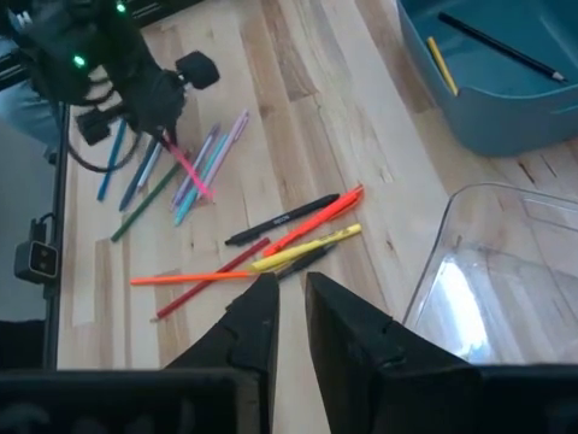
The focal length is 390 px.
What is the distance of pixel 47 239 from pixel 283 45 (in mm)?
439

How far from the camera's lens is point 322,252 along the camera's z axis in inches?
17.04

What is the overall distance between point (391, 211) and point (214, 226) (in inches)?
8.22

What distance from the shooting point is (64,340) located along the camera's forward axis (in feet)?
1.513

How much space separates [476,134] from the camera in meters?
0.411

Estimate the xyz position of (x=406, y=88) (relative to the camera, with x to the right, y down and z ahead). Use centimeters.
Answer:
(14.4, -15.9, 50.0)

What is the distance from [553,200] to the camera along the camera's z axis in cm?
40.7

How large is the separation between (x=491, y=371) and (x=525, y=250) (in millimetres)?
413

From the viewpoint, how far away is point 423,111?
48.2 cm

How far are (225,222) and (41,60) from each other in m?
0.255

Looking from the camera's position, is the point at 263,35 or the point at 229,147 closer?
the point at 229,147

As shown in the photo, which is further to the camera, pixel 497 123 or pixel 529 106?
pixel 497 123

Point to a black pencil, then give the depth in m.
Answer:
(499, 47), 0.485 m

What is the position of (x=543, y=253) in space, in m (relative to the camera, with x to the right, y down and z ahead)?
(0.239, 0.035, 0.390)

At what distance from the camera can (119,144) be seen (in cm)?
57.5

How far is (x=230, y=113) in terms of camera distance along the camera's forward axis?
549 millimetres

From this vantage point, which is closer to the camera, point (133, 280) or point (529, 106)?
point (529, 106)

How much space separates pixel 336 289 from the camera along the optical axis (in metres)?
0.093
